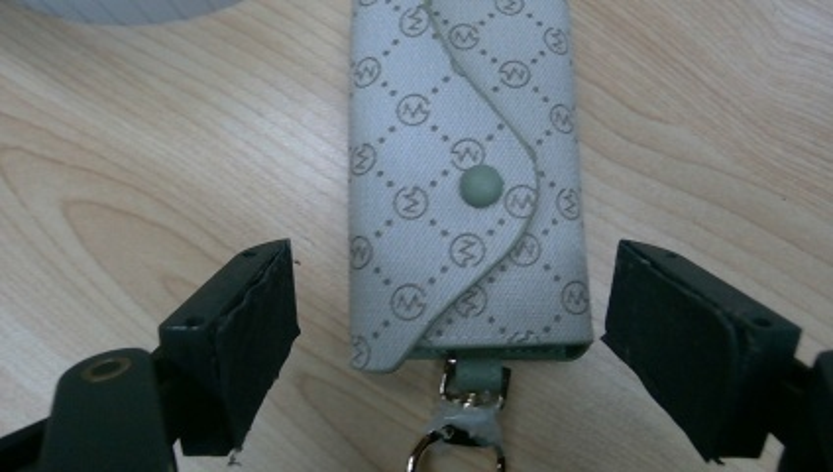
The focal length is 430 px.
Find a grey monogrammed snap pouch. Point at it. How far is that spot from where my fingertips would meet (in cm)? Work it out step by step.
Where the fingertips would meet: at (449, 260), depth ~ 11.2 cm
Grey monogrammed snap pouch: at (470, 266), depth ~ 10.1 cm
Ahead = object depth - fingertip depth = 10.1 - 11.2 = -1.1 cm
Right of the fingertips ~ 0.4 cm
Down from the fingertips ~ 0.1 cm
Total distance = sqrt(ahead**2 + right**2 + down**2) = sqrt((-1.1)**2 + 0.4**2 + 0.1**2) = 1.2 cm
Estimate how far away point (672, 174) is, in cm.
13.3
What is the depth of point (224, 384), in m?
0.064
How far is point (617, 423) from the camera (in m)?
0.120
